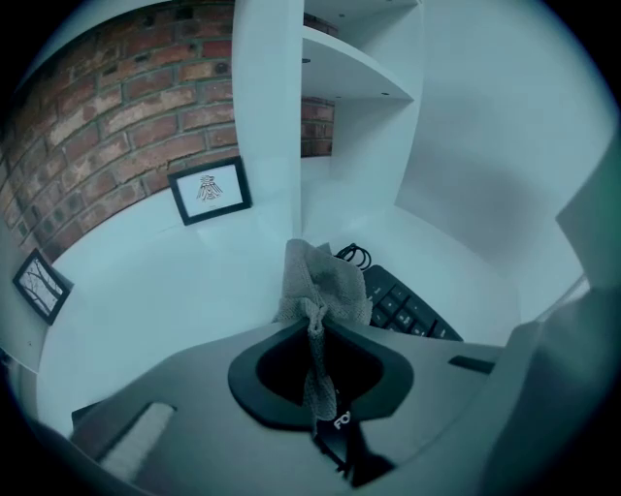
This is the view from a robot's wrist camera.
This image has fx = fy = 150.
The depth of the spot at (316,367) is 9.3 centimeters.
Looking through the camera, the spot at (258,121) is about 15.7 centimeters away.
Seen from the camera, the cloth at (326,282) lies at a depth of 13.1 centimeters.
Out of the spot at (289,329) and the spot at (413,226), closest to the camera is the spot at (289,329).
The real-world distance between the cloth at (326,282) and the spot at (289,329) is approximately 5.8 centimeters.
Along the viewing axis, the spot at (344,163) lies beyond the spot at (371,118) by 12.0 centimeters.
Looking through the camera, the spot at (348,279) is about 13.0 centimeters away.
